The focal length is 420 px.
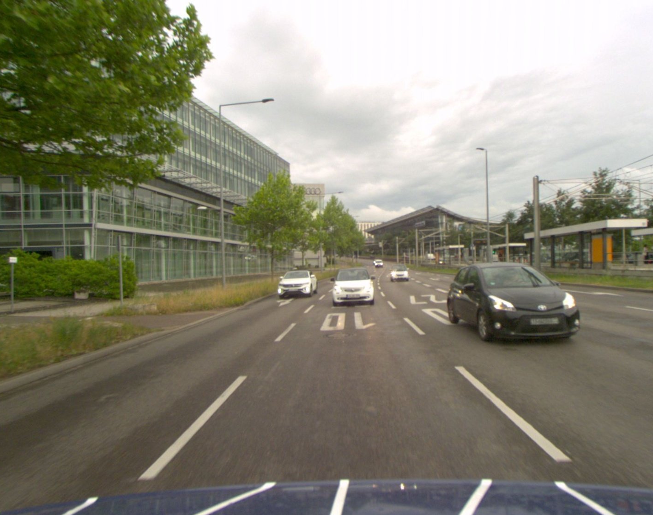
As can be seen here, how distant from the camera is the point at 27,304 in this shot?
2003cm

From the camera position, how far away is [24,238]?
28630 mm

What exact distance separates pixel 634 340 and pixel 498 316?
2978mm

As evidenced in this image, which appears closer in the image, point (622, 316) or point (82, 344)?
point (82, 344)

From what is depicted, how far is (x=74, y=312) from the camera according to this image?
17.3 metres

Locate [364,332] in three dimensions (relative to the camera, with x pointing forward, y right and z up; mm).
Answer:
(10482, 960, -1892)

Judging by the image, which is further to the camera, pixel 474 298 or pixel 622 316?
pixel 622 316

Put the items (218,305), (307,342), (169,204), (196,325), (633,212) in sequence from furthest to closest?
(633,212)
(169,204)
(218,305)
(196,325)
(307,342)

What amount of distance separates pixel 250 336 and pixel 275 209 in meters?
22.3

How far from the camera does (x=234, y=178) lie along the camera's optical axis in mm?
66190

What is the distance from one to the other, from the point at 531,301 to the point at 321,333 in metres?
5.16

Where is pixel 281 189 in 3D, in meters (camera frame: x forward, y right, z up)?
(32.95, -3.42, 5.25)

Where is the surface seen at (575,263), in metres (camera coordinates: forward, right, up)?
(25.82, 15.72, -0.42)

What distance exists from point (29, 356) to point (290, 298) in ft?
52.6

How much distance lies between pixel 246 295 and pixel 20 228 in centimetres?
1764

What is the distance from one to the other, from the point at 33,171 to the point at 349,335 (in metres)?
7.76

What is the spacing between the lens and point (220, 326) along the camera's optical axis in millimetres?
13468

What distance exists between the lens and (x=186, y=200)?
40.3 metres

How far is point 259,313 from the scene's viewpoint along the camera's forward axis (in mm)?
16728

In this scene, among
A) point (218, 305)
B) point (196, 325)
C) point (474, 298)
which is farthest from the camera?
point (218, 305)

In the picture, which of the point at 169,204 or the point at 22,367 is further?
the point at 169,204

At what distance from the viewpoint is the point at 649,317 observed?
10325 millimetres

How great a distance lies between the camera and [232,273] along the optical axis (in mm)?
53395
